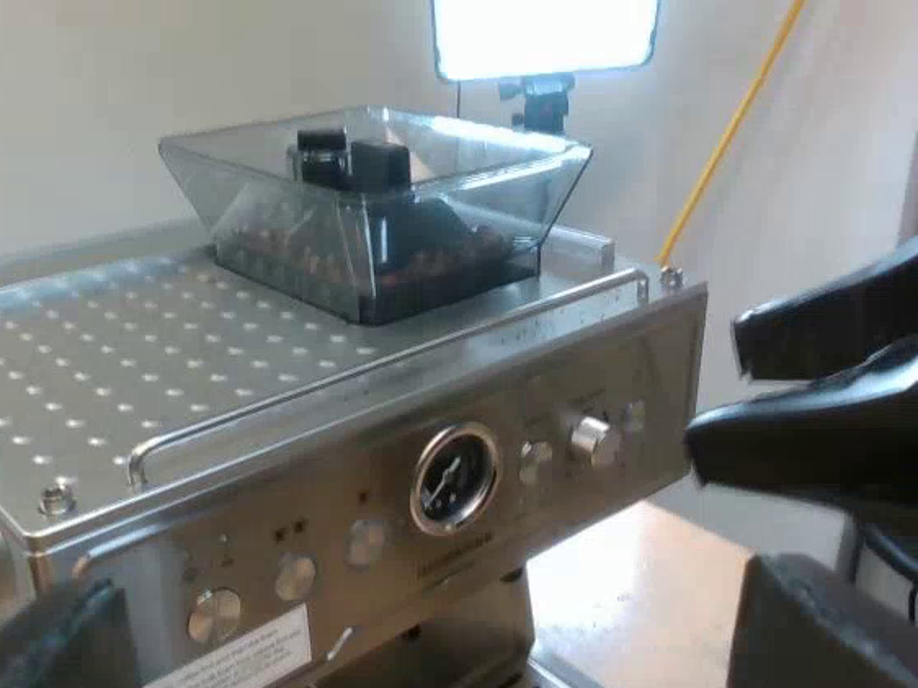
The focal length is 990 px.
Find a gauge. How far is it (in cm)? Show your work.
Pixel: (458, 466)
Endpoints: (444, 535), (466, 423)
Apparent size = sqrt((466 - 444)**2 + (535 - 423)**2) = 114 px
Actual size ~ 4.4 cm
Depth = focal length * actual size / apparent size = 990 * 4.4 / 114 = 38.2 cm
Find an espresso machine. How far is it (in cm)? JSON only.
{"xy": [309, 420], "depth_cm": 32.1}
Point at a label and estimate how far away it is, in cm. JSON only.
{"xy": [270, 652], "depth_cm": 33.1}
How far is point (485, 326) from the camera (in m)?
0.39
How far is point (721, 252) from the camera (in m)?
1.27
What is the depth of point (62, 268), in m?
0.47
